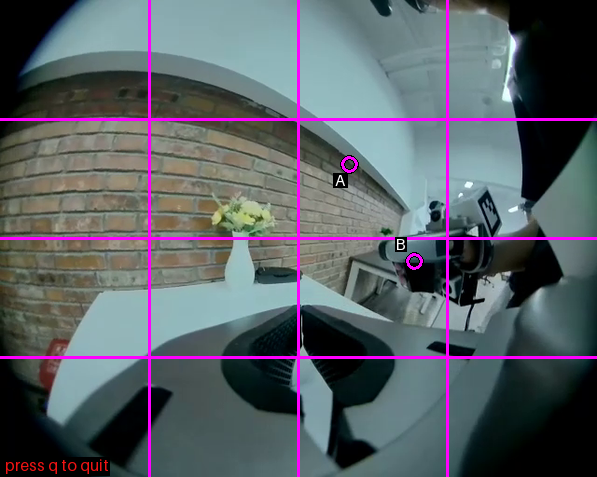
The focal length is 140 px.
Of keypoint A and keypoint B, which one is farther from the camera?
keypoint A
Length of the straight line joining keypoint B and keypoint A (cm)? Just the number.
92.3
